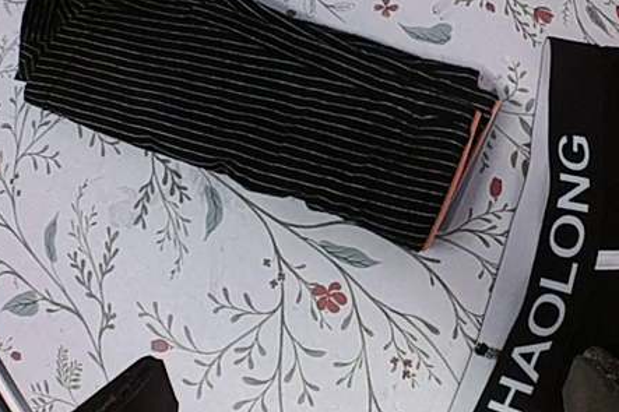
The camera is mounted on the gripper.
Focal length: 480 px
Question: Is the striped fabric seen at (x=329, y=118) offset to the right relative to the end effector?
A. No
B. Yes
Answer: A

Question: Is 59 mm of forward travel enough to carry the fingertips beyond the point where they line up with the striped fabric seen at (x=329, y=118)?
A. No
B. Yes
Answer: A

